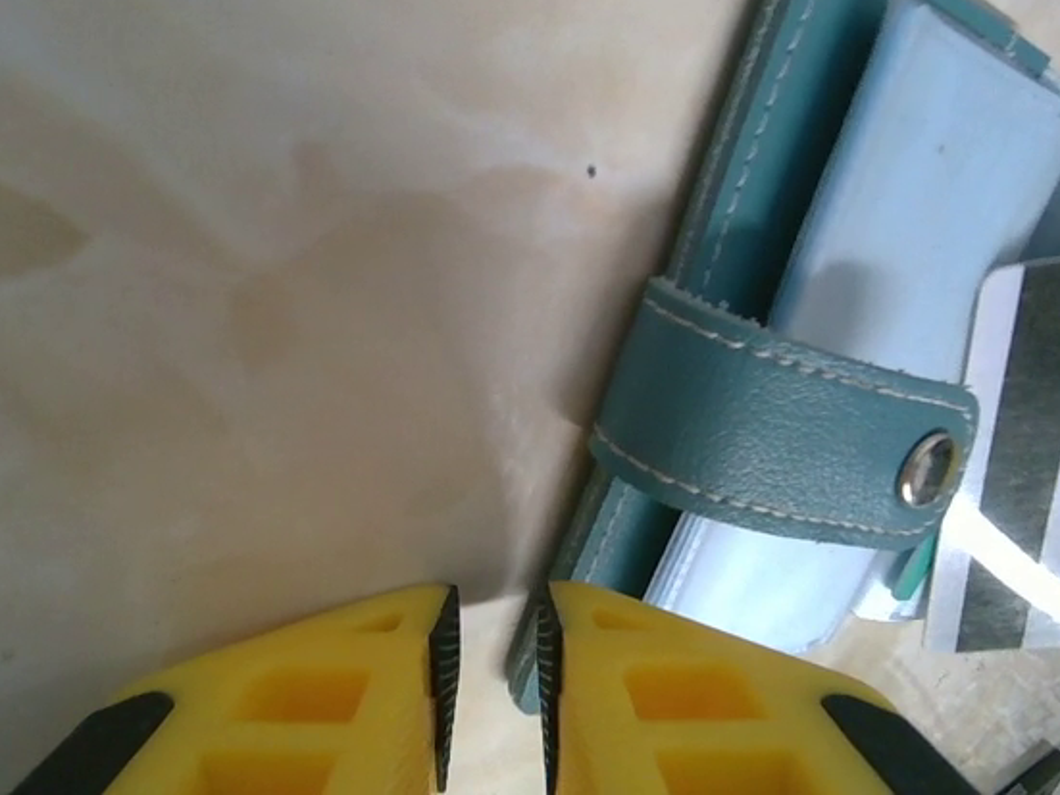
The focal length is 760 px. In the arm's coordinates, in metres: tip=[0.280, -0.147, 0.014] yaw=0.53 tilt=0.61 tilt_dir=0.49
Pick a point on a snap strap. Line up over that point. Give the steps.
Snap strap: at (793, 430)
Spot straight below the gripper: (486, 602)
Offset right in the picture ~ 0.025 m
Offset up in the picture ~ 0.028 m
Picture right, in the arm's axes = (cos(yaw), sin(yaw)) = (cos(0.53), sin(0.53)) = (0.863, 0.506)
Picture up, in the arm's axes = (-sin(yaw), cos(yaw)) = (-0.506, 0.863)
Move = offset right * picture right + offset up * picture up = 0.025 * (0.863, 0.506) + 0.028 * (-0.506, 0.863) = (0.007, 0.037) m
New position = tip + move = (0.280, -0.147) + (0.007, 0.037) = (0.287, -0.110) m
Distance to move = sqrt(0.007**2 + 0.037**2) = 0.038 m
Lined up to begin with (within 0.02 m)? 0.038 >= 0.02, so no
